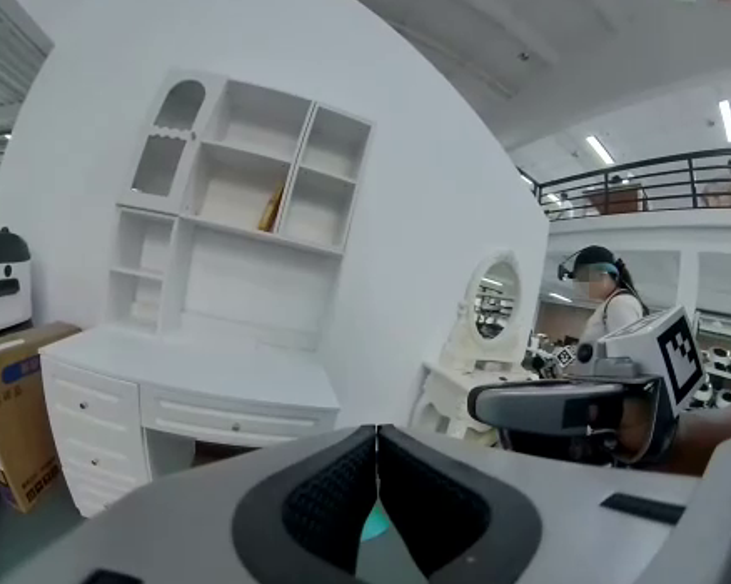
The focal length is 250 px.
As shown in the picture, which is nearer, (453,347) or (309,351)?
(309,351)

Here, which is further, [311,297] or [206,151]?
[311,297]

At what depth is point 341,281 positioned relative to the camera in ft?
3.62

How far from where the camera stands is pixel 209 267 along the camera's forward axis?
114.2 cm

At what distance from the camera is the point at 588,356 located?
0.17 meters

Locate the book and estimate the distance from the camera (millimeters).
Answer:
[274, 207], 1066 millimeters

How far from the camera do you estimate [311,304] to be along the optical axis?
4.332ft

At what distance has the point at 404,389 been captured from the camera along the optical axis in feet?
5.08

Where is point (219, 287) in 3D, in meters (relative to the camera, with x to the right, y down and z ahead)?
(-0.727, -0.025, 1.164)

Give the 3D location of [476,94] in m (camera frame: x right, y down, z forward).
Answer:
(2.097, -3.845, 3.930)

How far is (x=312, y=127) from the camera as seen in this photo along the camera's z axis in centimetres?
116.7

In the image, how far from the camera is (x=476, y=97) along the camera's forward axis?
12.966 feet

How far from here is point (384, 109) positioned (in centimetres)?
132.1

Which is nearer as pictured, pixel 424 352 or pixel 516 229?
pixel 424 352

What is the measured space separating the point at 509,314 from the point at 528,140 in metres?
4.14

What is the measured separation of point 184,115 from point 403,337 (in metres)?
1.59

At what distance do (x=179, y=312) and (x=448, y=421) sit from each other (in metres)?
1.67

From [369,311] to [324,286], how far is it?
0.28m
